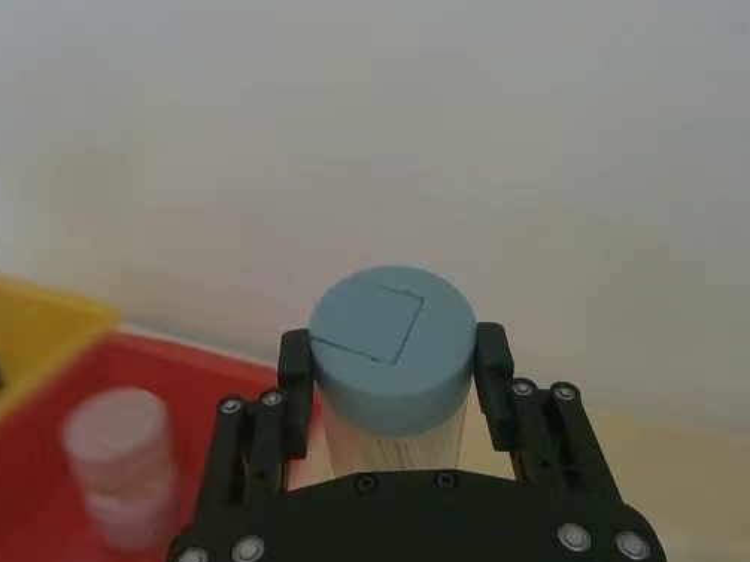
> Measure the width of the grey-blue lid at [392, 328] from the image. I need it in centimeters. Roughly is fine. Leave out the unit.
4
